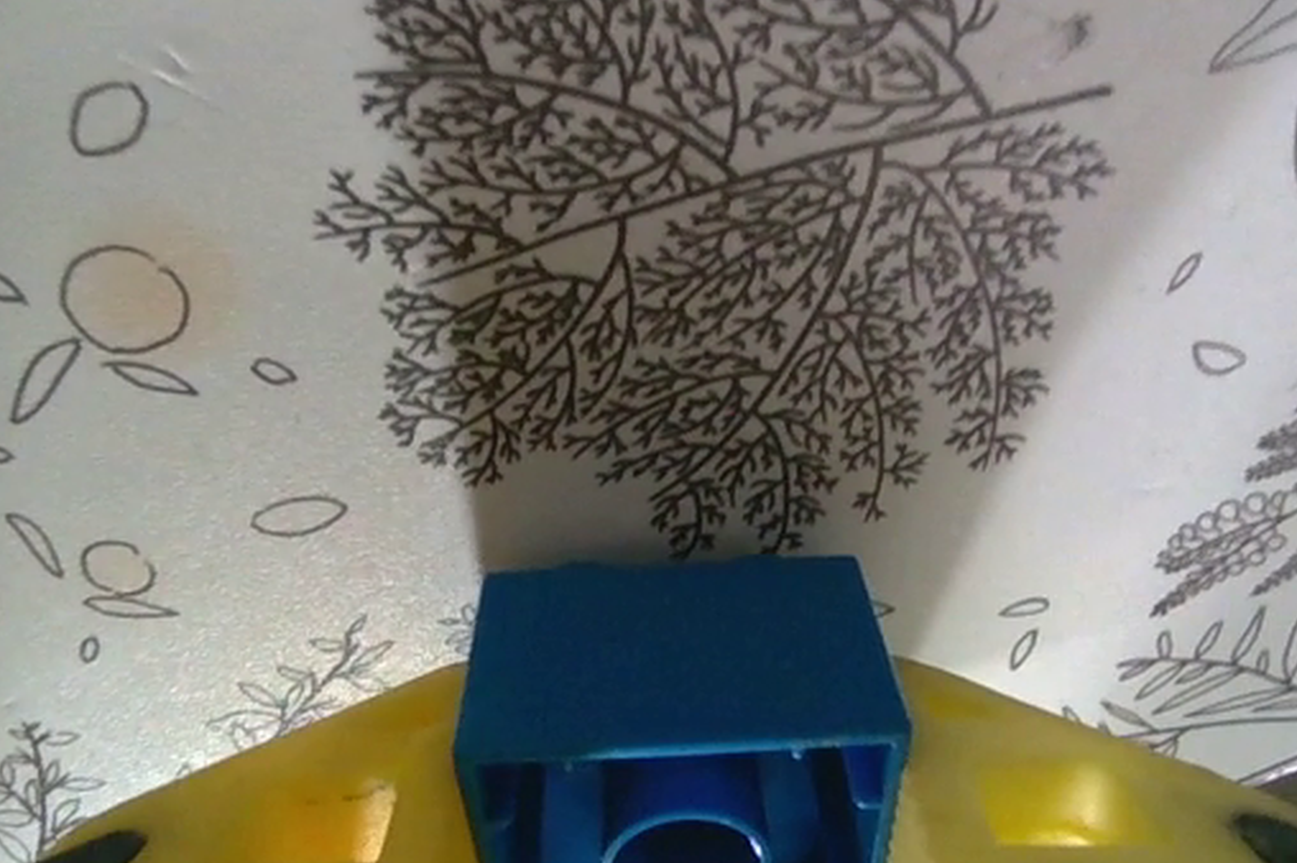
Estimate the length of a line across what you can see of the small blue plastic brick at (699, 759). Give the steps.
Physical span ≈ 3.2 cm
Edge pixels: (455, 759), (905, 759)
Span in pixels = 905 − 455 = 450 px
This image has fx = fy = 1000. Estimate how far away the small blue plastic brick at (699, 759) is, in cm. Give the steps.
Depth = focal length × physical span / span in pixels = 1000 × 3.2 / 450 = 7.1 cm
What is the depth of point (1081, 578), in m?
0.10
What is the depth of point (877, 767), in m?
0.07
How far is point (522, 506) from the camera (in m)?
0.09
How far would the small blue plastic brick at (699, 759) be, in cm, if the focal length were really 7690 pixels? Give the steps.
Depth = focal length × physical span / span in pixels = 7690 × 3.2 / 450 = 54.7 cm
